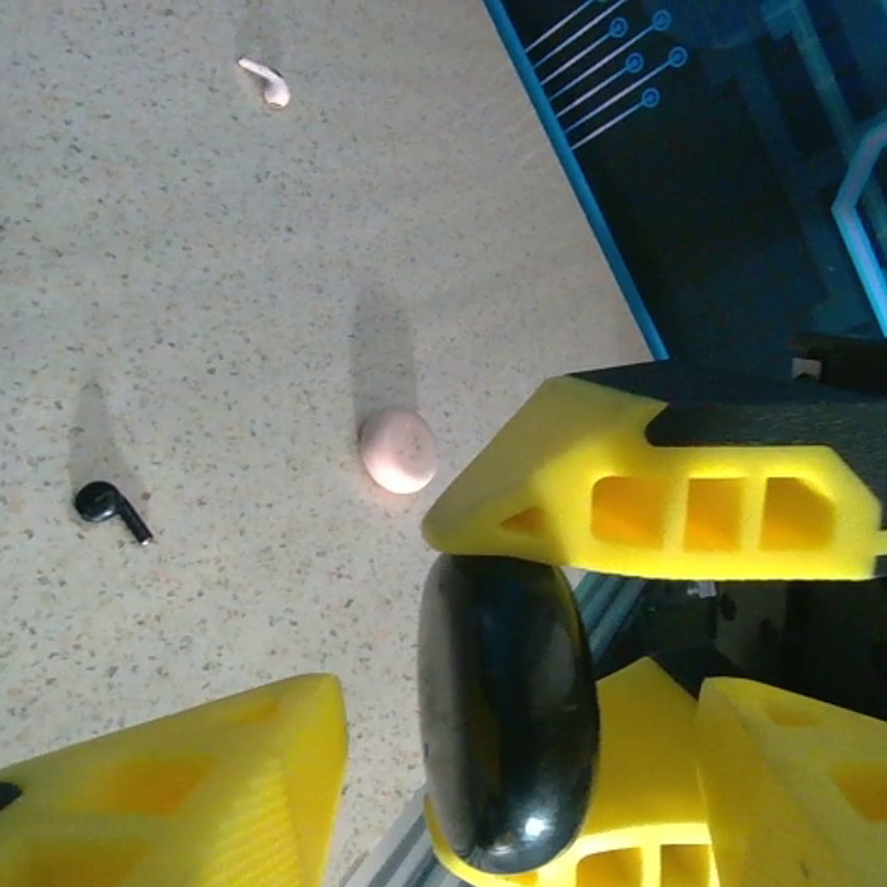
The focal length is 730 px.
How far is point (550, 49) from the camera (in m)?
0.74
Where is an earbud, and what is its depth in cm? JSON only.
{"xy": [97, 502], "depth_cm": 27.6}
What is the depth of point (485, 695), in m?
0.09
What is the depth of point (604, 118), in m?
0.74
